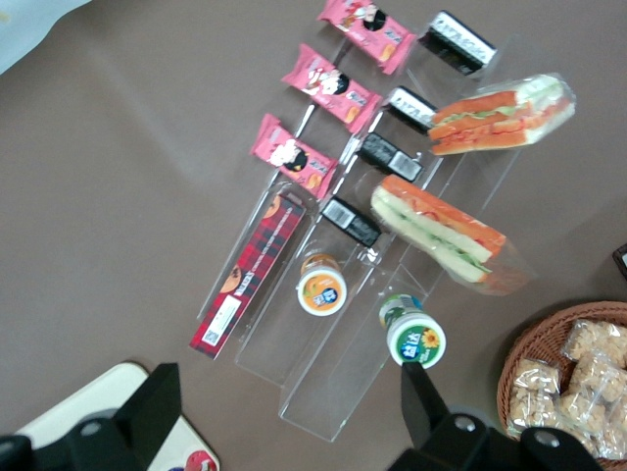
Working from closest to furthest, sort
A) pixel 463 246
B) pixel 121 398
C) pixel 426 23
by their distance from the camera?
1. pixel 463 246
2. pixel 426 23
3. pixel 121 398

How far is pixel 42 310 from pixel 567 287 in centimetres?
85.1

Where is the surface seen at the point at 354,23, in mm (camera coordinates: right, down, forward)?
(45, -264, 466)

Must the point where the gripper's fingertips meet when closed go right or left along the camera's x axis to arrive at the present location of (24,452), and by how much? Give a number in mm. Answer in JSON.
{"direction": "left", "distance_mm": 61}

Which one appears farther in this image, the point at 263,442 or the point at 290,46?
the point at 263,442

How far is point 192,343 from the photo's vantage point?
1.647ft

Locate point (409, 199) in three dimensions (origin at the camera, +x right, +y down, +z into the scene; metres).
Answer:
(0.093, -0.037, 0.383)

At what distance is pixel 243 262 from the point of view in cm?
47.9

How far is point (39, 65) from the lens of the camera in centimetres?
54.2

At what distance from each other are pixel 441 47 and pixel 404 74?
115 mm

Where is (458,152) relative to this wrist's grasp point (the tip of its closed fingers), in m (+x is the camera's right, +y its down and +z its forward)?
(0.152, -0.138, 0.227)

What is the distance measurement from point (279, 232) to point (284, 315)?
169 millimetres

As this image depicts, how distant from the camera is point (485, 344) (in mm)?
617

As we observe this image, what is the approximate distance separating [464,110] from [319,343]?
1.014 feet

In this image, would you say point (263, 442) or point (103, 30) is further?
point (263, 442)

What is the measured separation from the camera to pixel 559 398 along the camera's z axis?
22.29 inches

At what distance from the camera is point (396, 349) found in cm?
37.0

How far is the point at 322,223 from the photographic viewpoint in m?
0.548

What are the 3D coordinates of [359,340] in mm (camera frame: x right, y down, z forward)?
(65, 166, 596)

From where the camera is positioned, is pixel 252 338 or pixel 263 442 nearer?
pixel 252 338

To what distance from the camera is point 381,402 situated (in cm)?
63.8

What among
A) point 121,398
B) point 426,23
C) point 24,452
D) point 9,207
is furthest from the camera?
point 121,398

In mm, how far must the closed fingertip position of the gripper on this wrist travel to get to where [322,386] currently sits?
420

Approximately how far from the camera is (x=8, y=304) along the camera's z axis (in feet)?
2.003

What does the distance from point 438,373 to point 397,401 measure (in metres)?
0.085

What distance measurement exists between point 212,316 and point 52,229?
0.315m

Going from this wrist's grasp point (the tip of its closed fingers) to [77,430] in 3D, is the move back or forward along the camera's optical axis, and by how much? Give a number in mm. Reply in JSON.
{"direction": "back", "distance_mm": 61}
